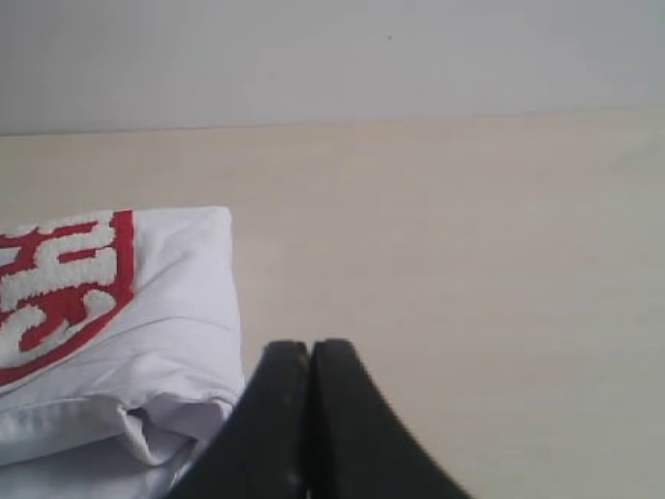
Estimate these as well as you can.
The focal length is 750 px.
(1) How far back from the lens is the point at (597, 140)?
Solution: approximately 25.3 in
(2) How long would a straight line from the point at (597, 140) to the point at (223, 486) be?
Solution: approximately 24.5 in
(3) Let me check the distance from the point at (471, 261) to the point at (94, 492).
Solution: approximately 10.7 in
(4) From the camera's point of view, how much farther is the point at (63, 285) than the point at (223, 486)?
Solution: approximately 12.8 in
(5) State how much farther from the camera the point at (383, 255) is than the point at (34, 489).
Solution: approximately 6.9 in
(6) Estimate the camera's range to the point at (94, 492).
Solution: approximately 12.9 in
